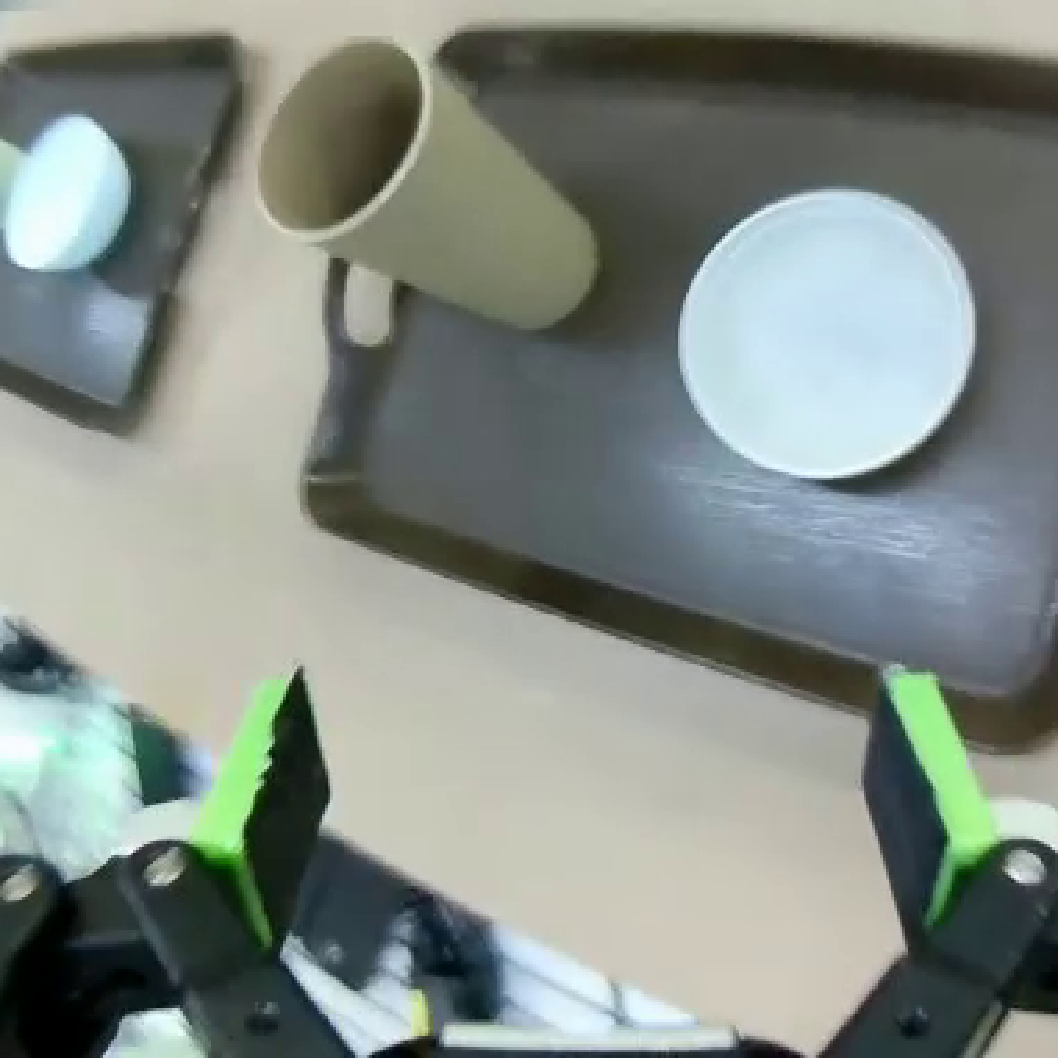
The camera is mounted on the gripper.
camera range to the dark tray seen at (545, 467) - 52 centimetres.
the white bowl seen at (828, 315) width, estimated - 13 centimetres.
